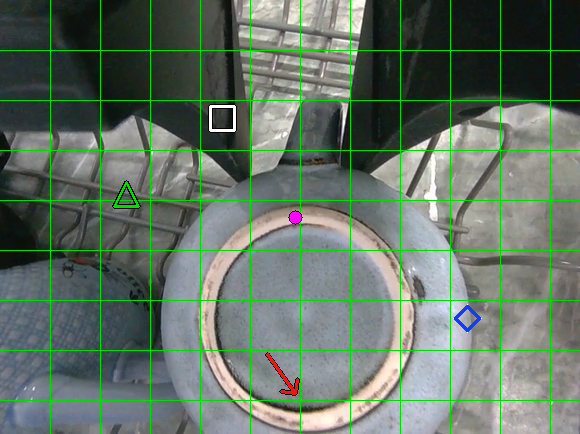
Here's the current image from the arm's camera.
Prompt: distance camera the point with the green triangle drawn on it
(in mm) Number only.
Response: 201

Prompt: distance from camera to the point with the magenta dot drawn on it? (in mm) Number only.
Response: 93

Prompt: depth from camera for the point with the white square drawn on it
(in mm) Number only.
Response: 90

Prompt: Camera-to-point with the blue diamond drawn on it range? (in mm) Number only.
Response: 91

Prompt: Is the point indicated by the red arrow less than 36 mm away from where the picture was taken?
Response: no

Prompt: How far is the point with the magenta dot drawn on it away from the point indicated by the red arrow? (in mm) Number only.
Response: 43

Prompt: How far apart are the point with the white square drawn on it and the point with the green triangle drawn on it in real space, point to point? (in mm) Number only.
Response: 133

